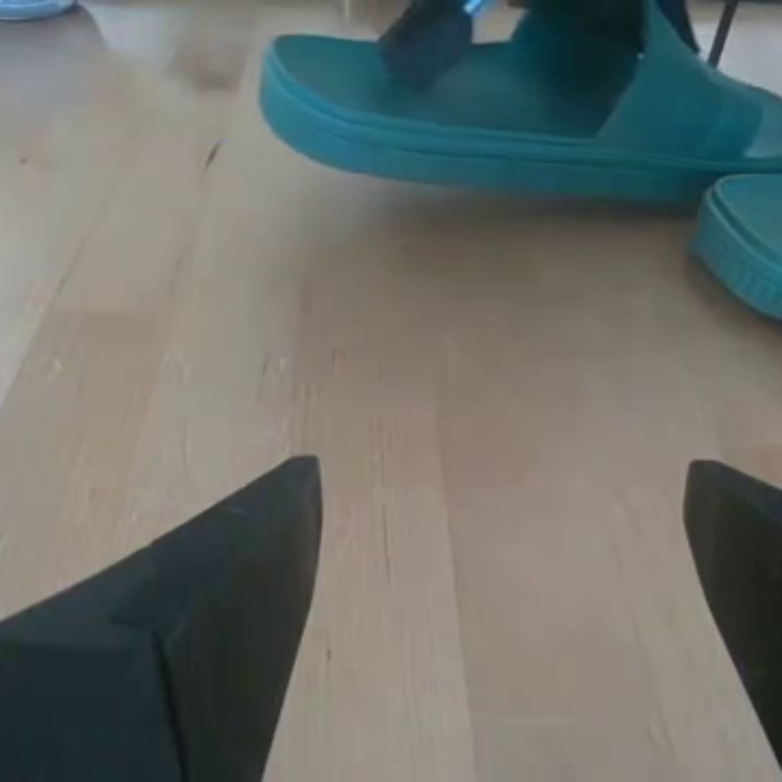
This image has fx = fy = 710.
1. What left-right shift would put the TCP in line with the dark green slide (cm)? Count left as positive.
-3.0
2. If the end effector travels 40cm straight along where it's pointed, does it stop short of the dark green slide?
no
